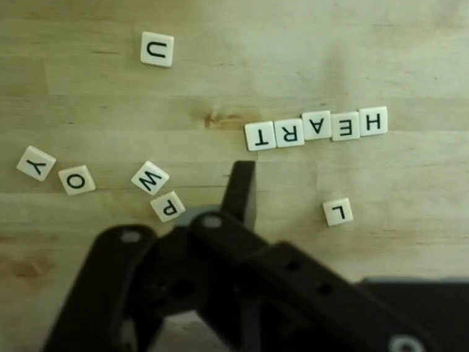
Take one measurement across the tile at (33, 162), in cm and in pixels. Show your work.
Physical span ~ 1.9 cm
Opposite edges: (22, 156), (49, 170)
Span in the image = sqrt((49 - 22)**2 + (170 - 156)**2) = 30 px
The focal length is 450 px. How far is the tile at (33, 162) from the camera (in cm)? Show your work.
Distance = focal length * physical span / span in the image = 450 * 1.9 / 30 = 28.5 cm
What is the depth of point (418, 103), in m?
0.30
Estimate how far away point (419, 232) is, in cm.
33.9
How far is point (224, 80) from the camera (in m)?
0.29
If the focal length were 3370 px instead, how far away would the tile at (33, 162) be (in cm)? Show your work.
Distance = focal length * physical span / span in the image = 3370 * 1.9 / 30 = 213.4 cm
